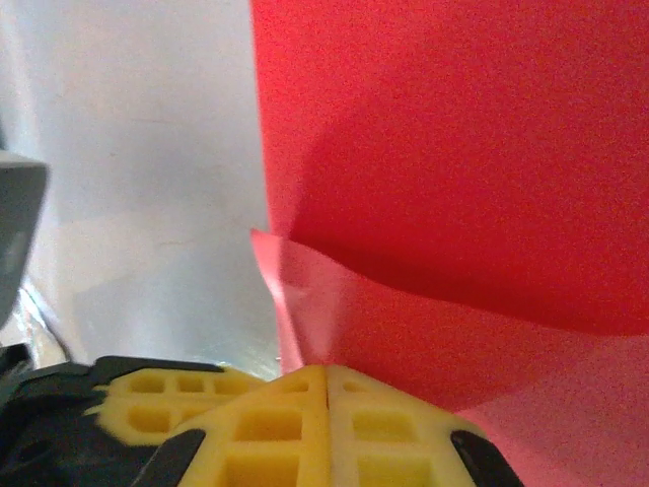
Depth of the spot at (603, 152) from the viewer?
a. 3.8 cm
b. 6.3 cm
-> b
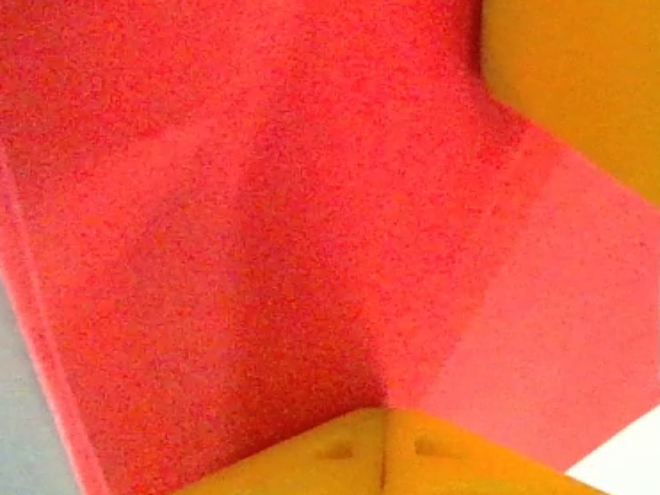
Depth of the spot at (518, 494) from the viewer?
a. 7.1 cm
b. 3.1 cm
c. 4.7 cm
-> a
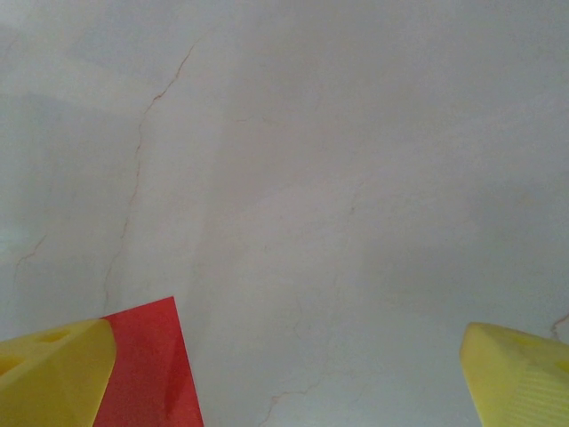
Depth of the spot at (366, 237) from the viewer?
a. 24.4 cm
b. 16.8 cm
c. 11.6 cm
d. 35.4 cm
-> b
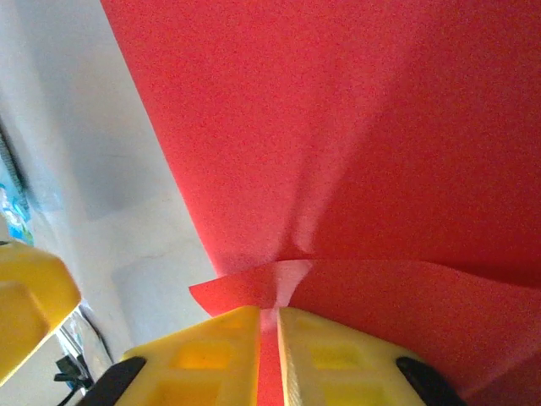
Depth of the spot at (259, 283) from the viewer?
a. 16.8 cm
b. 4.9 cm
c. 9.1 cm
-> c
